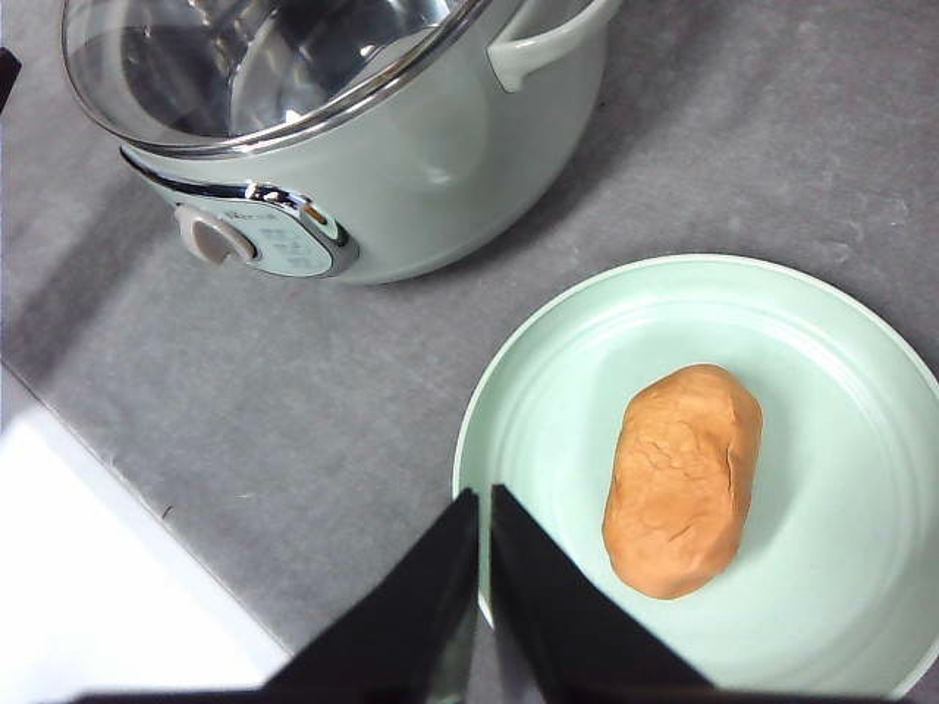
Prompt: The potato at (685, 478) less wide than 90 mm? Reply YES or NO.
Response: YES

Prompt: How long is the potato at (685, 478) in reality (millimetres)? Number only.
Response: 90

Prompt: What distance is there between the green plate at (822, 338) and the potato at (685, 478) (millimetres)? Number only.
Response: 103

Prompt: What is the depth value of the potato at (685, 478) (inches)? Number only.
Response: 9.2

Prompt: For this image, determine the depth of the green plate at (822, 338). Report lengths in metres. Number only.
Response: 0.285

